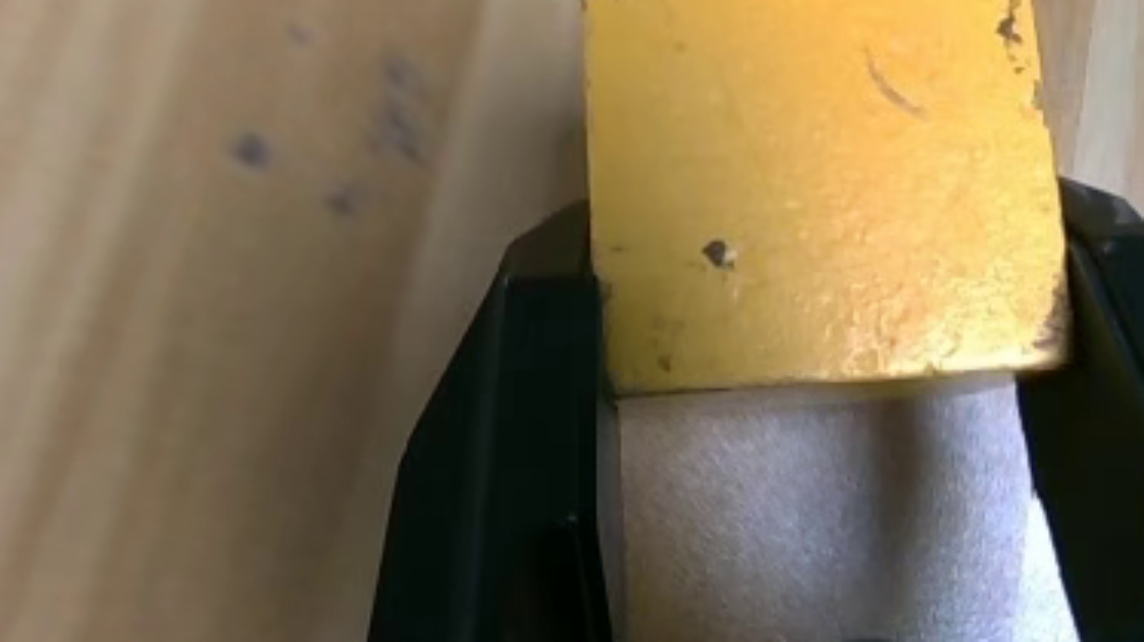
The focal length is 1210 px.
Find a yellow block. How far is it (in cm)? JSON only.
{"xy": [824, 197], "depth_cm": 10.6}
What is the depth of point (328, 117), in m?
0.159
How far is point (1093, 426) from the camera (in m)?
0.100
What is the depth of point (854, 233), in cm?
10.5
